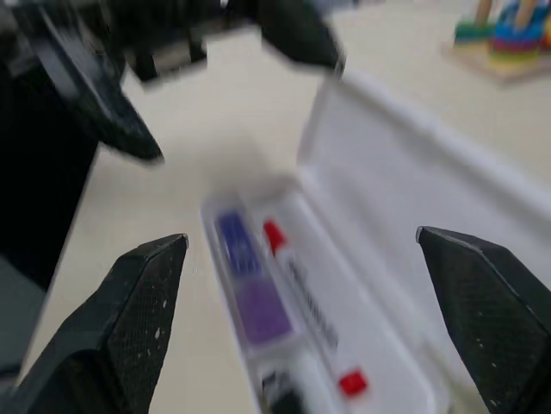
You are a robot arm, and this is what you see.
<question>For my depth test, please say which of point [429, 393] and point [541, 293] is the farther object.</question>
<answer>point [429, 393]</answer>
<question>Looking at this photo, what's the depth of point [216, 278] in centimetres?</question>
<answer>23.6</answer>
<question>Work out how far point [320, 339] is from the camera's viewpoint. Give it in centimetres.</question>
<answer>19.5</answer>
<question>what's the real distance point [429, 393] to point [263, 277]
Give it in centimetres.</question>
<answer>11.3</answer>
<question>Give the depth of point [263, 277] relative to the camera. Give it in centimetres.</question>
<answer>22.8</answer>
